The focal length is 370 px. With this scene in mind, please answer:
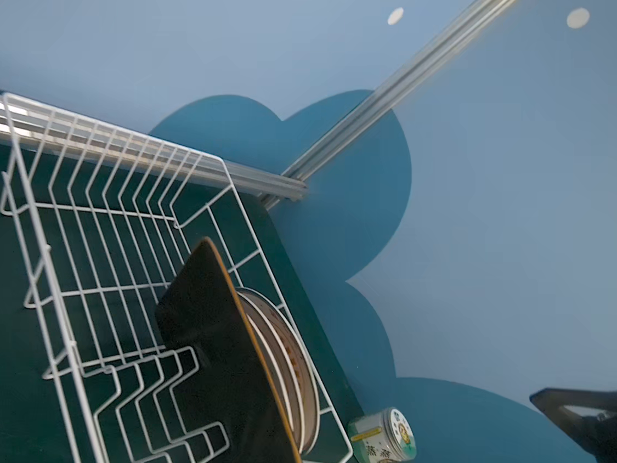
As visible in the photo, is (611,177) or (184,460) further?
(611,177)

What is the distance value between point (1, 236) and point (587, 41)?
2.888ft

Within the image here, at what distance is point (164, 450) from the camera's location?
1.192 feet

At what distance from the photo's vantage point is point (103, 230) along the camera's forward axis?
1.460 feet

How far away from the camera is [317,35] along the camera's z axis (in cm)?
59.2

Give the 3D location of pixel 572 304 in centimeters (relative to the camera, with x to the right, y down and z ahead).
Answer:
(41.4, 11.7, 72.1)

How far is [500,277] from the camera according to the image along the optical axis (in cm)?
76.1

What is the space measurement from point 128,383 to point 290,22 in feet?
1.596

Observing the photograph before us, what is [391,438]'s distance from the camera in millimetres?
657

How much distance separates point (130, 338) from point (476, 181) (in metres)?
0.663

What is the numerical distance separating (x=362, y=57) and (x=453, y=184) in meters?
0.278

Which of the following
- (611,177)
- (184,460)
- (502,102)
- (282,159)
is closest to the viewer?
(184,460)

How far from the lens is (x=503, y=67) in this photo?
777 millimetres

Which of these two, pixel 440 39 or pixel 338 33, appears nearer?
pixel 338 33

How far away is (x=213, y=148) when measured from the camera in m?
0.668

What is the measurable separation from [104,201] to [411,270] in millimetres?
606

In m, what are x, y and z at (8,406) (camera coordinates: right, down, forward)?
(-0.266, 0.145, 0.262)

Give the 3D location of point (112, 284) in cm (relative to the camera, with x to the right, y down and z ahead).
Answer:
(-24.4, 6.1, 41.3)

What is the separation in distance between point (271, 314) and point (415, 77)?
1.987ft

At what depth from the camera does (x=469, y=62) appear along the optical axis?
798 mm

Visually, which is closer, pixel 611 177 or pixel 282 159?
pixel 611 177

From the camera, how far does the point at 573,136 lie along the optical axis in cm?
73.4

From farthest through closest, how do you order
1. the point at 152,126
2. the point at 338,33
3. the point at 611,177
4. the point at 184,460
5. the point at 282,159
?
the point at 282,159 > the point at 611,177 > the point at 338,33 > the point at 152,126 > the point at 184,460
